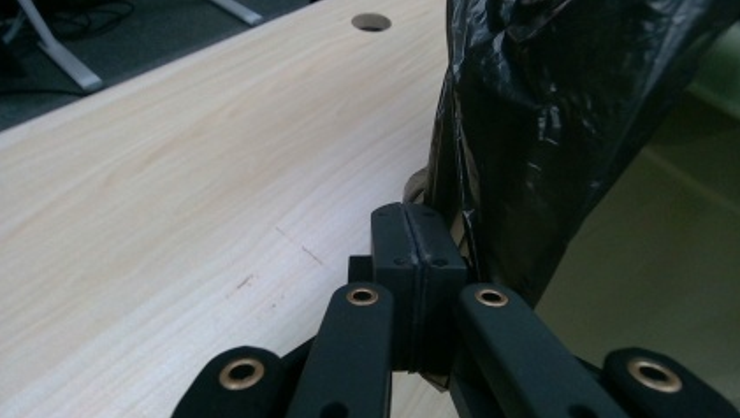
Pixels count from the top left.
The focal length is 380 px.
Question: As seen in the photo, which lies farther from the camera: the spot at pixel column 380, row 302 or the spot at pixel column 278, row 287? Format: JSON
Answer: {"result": "spot at pixel column 278, row 287"}

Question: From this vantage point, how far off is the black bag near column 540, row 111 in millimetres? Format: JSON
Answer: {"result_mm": 83}

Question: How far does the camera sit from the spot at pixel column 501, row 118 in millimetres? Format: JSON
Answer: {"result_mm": 89}

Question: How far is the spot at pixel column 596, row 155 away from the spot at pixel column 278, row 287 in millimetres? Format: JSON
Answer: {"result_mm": 207}

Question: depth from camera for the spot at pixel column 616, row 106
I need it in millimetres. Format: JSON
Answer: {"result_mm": 74}

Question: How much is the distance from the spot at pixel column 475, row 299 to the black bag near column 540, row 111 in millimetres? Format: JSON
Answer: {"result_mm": 44}

